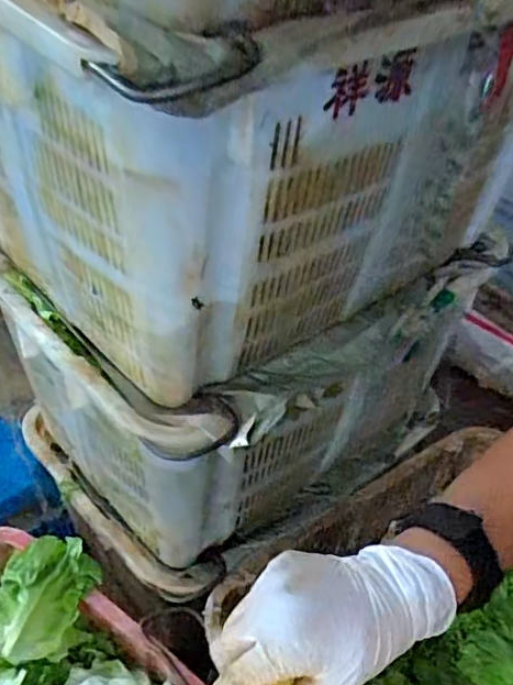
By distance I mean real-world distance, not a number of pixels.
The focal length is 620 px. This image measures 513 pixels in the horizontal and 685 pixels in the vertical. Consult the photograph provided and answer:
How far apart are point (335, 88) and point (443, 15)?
97mm

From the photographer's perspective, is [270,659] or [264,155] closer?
[270,659]

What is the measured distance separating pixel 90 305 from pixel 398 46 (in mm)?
352

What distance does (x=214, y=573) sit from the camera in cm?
85.4

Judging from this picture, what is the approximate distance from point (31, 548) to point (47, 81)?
591 millimetres

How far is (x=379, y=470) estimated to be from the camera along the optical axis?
107.1 cm

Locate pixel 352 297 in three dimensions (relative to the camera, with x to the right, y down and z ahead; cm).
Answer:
(11.4, -4.6, 76.9)

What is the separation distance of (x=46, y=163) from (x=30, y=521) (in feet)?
2.904

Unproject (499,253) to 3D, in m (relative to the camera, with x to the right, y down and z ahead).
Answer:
(0.346, -0.117, 0.936)

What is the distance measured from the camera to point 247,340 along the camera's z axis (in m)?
0.669

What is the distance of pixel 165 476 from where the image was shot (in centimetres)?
71.1

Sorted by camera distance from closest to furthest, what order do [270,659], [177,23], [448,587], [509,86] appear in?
[270,659]
[448,587]
[177,23]
[509,86]

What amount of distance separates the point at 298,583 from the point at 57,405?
0.612m

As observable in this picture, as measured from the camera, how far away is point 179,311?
578 mm

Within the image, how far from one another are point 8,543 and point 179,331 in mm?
504

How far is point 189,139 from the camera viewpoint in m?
0.474

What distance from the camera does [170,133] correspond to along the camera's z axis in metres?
0.470

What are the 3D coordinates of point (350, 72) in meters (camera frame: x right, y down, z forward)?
(0.071, -0.196, 0.524)

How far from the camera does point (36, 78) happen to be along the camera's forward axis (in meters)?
0.519

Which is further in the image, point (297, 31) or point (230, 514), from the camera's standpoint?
point (230, 514)

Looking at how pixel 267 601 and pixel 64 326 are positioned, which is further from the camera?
pixel 64 326

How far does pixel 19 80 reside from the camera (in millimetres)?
530

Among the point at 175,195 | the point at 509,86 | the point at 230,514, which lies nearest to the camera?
the point at 175,195
